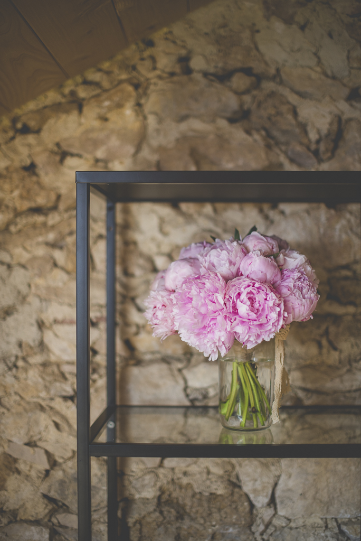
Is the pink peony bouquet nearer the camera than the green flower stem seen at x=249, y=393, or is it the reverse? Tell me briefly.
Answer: Looks like the pink peony bouquet.
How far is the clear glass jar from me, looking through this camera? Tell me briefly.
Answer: Roughly 718mm from the viewpoint.
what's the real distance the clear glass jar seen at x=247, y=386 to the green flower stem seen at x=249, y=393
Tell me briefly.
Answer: Looks like 13mm.
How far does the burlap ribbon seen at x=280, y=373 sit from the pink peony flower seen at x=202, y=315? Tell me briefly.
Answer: Approximately 168mm.
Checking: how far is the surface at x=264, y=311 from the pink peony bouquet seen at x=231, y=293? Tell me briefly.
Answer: Around 50mm.
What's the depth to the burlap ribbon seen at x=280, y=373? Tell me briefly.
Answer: 681mm.
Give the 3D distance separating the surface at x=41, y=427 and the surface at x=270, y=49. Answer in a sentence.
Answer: That's roughly 873mm.
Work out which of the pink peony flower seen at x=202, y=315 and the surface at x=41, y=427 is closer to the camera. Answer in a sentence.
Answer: The nearer one is the pink peony flower seen at x=202, y=315.
